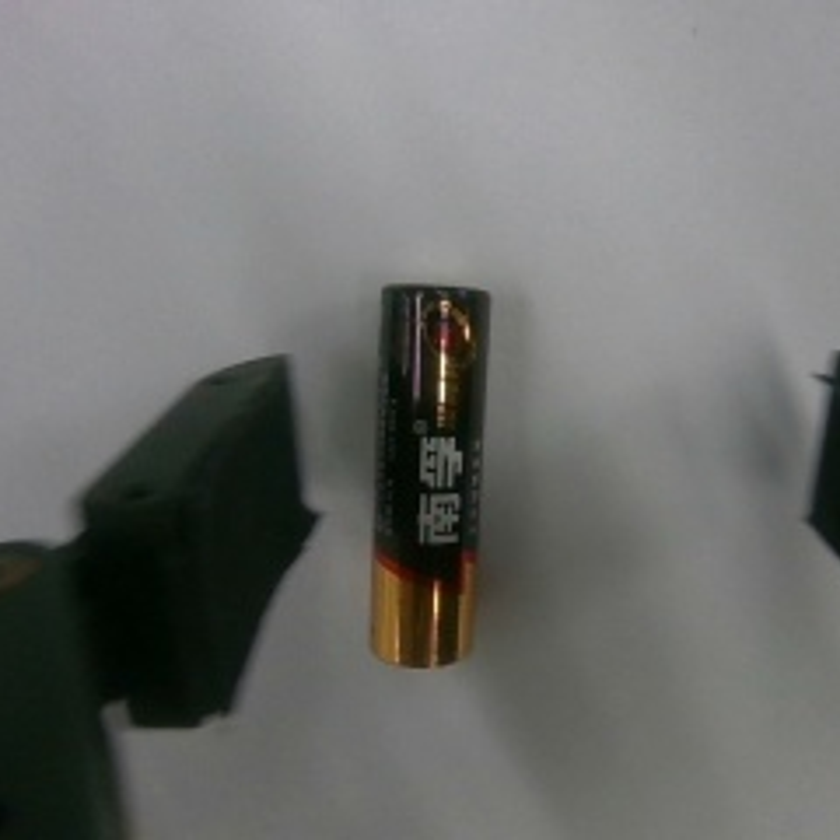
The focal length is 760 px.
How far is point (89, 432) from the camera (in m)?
0.11
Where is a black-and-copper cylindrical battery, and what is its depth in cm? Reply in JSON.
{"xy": [435, 316], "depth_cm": 9.2}
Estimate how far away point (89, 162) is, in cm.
10.1
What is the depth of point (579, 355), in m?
0.11
